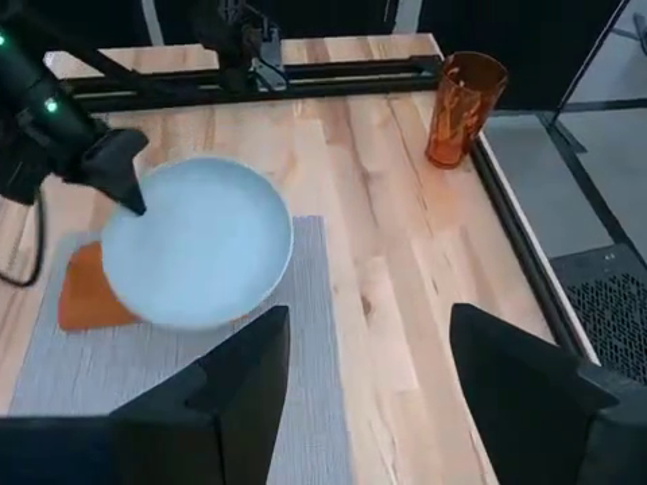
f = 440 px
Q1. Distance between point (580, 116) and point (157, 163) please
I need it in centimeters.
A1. 214.0 centimeters.

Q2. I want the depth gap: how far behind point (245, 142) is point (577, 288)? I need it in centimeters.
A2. 11.8 centimeters.

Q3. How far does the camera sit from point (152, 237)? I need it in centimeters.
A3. 47.5 centimeters.

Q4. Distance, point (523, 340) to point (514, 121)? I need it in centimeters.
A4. 223.2 centimeters.

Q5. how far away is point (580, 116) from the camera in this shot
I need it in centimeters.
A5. 210.9 centimeters.

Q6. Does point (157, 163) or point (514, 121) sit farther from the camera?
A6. Point (514, 121).

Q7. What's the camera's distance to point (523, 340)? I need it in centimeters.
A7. 8.3 centimeters.

